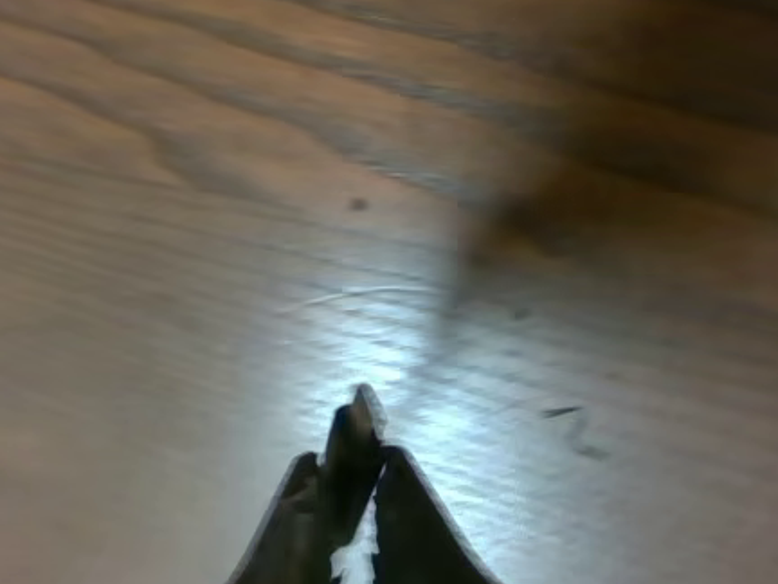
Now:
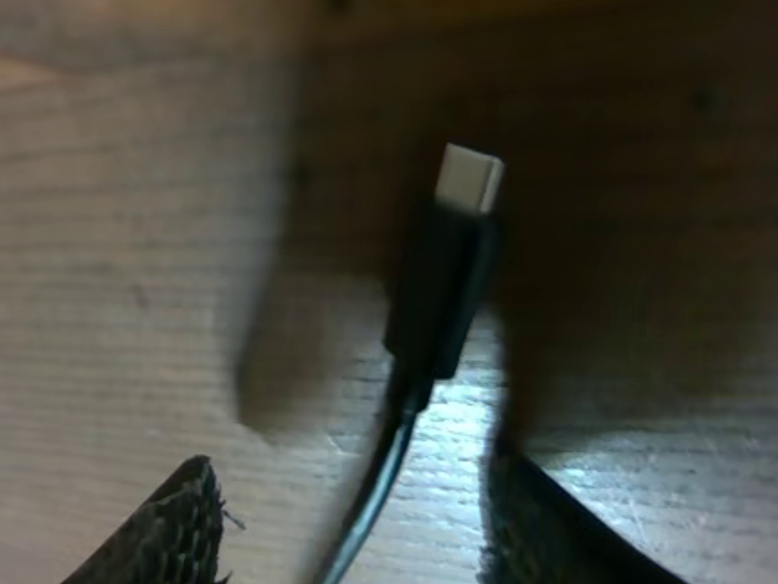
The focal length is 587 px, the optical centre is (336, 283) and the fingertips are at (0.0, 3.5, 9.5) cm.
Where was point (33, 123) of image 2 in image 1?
[162, 204]
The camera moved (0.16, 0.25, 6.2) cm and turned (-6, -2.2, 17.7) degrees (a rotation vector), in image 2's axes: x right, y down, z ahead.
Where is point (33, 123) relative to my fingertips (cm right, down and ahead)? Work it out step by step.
Same point in image 1: (162, 204)
Lens distortion: small
With the camera's turn undone = (162, 204) rotated by (6, 2.2, -17.7) degrees = (158, 197)
Disparity in x = 158 - 33 = 125 px
Pixels from centre = 158 - 336 = -178 px
Depth = (focal length · move right - pixels from centre · move ahead) / disparity = (587 · 0.16 - (-178) · 6.2) / 125 = (93.92 - (-1103.6)) / 125 = 1197.52 / 125 = 9.6 cm
Right of the camera = (x - centre x) · depth / focal length = (33 - 336) · 9.6 / 587 = -5.0 cm
Down from the camera = (y - centre y) · depth / focal length = (123 - 283) · 9.6 / 587 = -2.6 cm
Offset = (right, down, depth) - fingertips = (-5.0, -2.6, 9.6) - (0.0, 3.5, 9.5) = (-5.0, -6.1, 0.1) cm
Between the fingers? no
